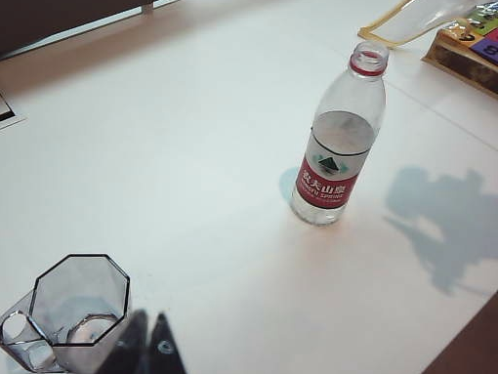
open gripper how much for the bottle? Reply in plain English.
Something like 2.3 inches.

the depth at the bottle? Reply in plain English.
The depth is 16.5 inches.

